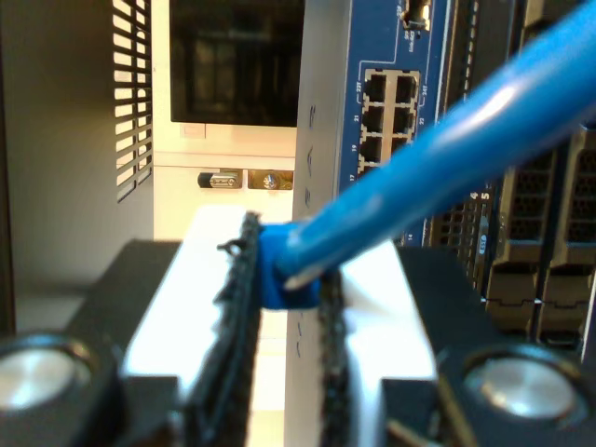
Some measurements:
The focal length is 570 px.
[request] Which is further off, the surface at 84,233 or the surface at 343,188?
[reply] surface at 84,233
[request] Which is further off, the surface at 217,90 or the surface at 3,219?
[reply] surface at 217,90
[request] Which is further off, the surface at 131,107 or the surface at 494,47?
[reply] surface at 131,107
